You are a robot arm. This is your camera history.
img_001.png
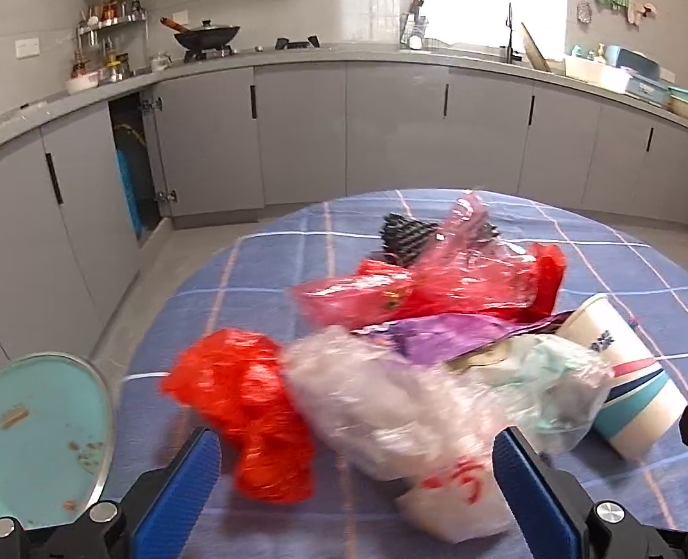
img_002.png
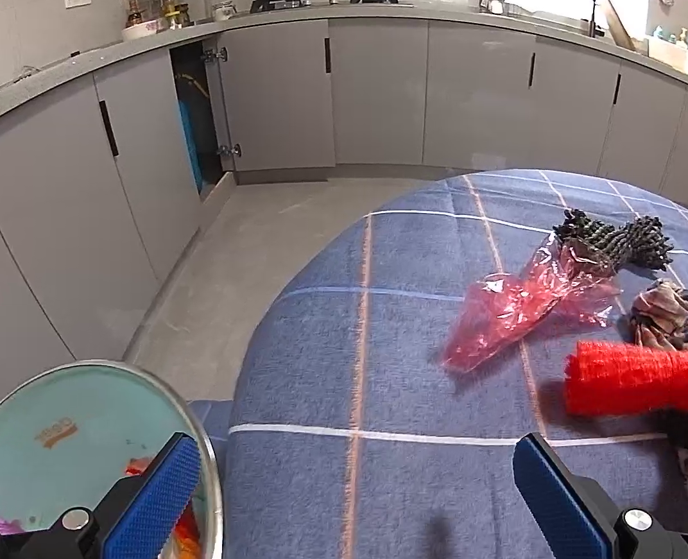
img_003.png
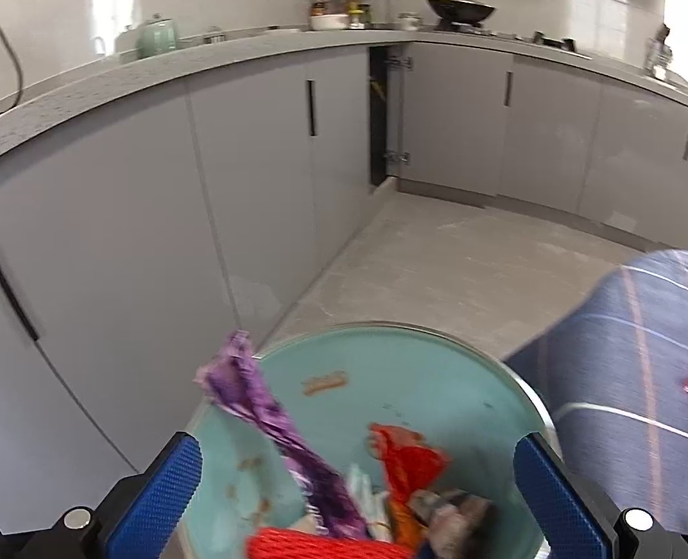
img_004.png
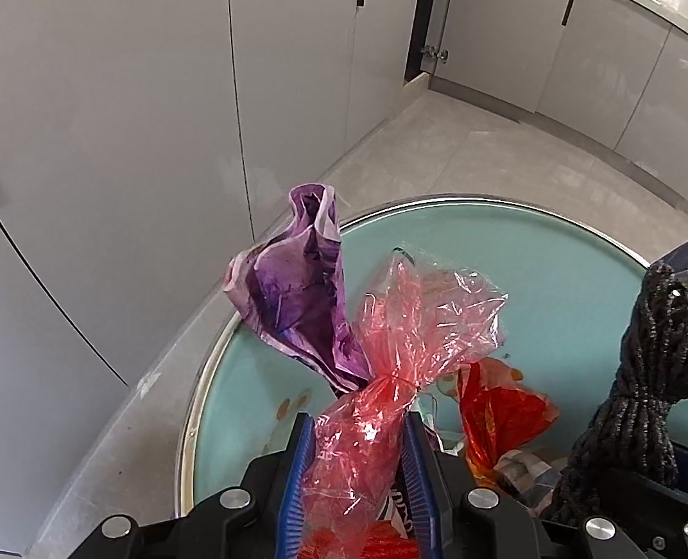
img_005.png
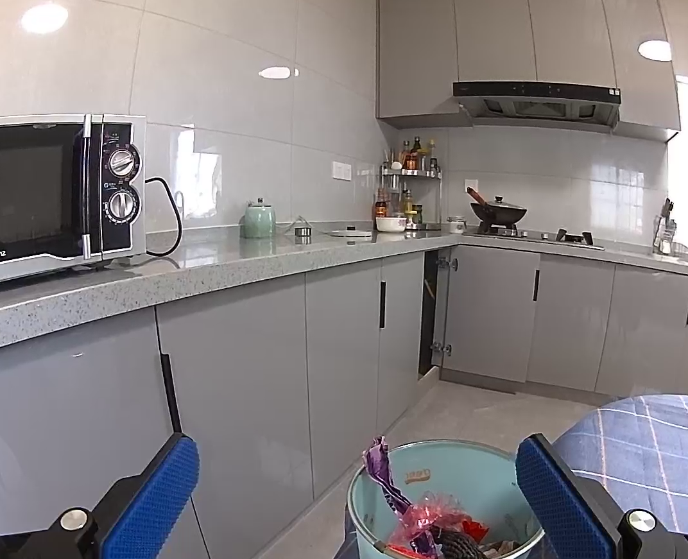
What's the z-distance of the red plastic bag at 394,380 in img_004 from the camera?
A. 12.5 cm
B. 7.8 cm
A
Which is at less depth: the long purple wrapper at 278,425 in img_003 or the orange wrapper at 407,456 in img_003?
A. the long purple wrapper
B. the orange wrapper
A
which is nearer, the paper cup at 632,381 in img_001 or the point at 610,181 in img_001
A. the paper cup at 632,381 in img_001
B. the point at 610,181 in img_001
A
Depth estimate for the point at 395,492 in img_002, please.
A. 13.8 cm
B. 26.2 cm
A
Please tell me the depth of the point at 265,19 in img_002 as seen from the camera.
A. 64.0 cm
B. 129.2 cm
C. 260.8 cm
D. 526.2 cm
B
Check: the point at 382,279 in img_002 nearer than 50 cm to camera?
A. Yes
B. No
A
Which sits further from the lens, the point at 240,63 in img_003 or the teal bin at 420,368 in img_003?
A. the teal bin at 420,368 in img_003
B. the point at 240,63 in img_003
B
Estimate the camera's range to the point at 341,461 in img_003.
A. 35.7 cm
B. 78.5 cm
A
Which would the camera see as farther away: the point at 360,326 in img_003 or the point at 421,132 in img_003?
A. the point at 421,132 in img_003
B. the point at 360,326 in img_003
A
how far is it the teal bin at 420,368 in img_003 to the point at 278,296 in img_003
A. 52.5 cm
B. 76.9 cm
B
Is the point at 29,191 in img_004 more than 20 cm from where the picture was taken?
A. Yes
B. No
A
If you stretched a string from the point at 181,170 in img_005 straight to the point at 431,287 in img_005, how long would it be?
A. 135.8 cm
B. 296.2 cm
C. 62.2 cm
A
